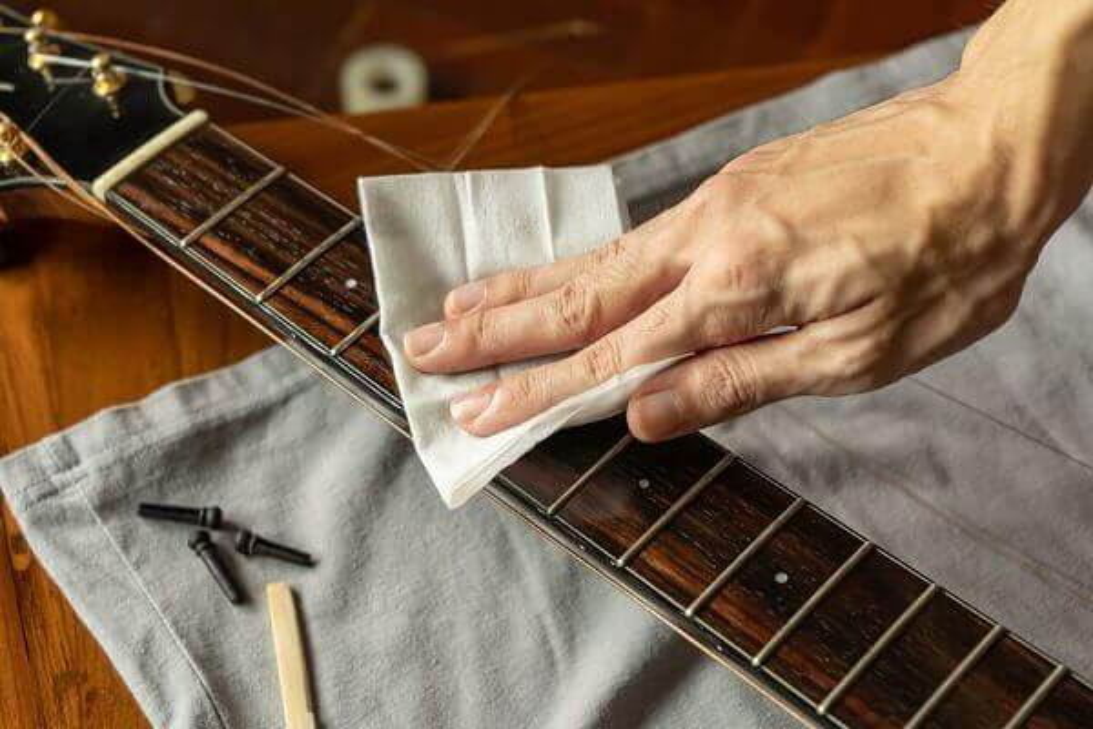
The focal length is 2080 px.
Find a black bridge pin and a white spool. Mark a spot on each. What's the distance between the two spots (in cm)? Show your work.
Black bridge pin: pixel (183, 514), depth ≈ 69.2 cm
White spool: pixel (383, 79), depth ≈ 102.0 cm
Gap in the image plane ≈ 19.4 cm
Depth gap = 102.0 - 69.2 = 32.8 cm
Total distance = √(gap in the image plane² + depth gap²) = √(19.4² + 32.8²) = 38.1 cm
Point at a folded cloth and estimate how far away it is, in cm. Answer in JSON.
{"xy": [476, 248], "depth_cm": 66.9}
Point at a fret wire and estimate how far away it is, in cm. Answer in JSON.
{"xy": [877, 649], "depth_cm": 60.6}
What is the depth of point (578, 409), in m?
0.62
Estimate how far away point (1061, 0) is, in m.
0.61
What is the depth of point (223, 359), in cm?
73.8
